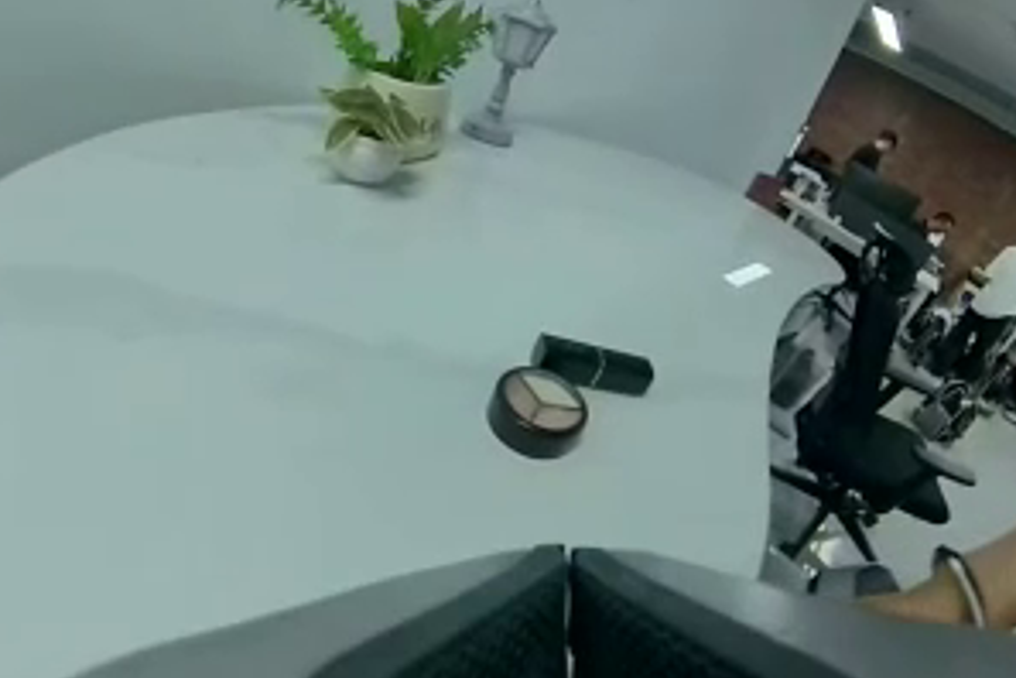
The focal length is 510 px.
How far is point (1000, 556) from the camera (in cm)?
20.3
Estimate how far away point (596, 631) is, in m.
0.092
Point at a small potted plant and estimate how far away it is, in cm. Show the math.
Position in the image: (374, 131)
Edges: (371, 86), (376, 182)
Apparent size = √((376 - 371)² + (182 - 86)²) = 96 px
Physical size ≈ 7.8 cm
Distance from the camera = focal length · physical size / apparent size = 510 · 7.8 / 96 = 41.4 cm
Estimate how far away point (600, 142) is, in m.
1.004
